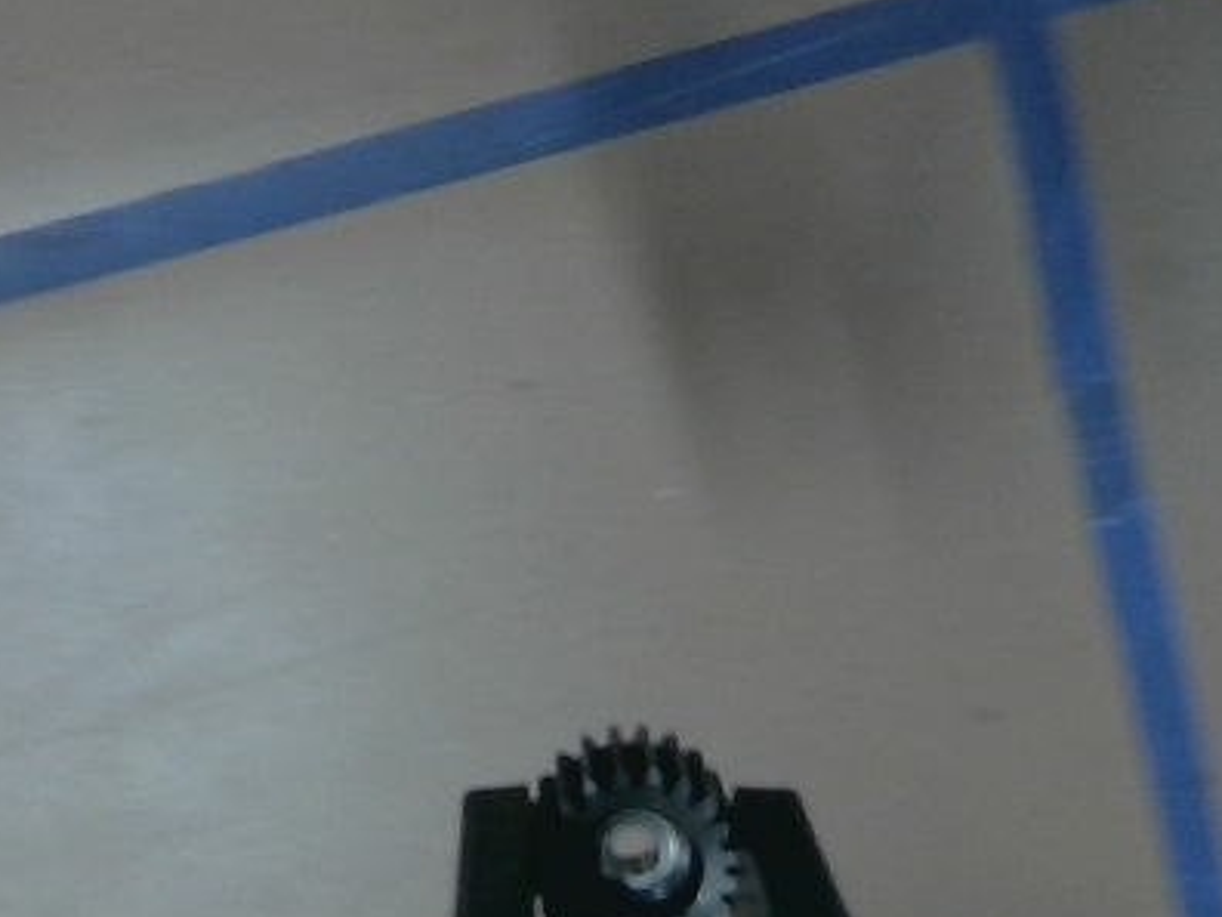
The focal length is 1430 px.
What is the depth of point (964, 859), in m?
0.246
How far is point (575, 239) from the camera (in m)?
0.223
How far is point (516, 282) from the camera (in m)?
0.224
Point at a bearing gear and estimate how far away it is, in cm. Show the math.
Location: (637, 869)
Opposite edges: (538, 845), (729, 845)
Apparent span = 729 - 538 = 191 px
Real span: about 2.0 cm
Distance = focal length * real span / apparent span = 1430 * 2.0 / 191 = 15.0 cm
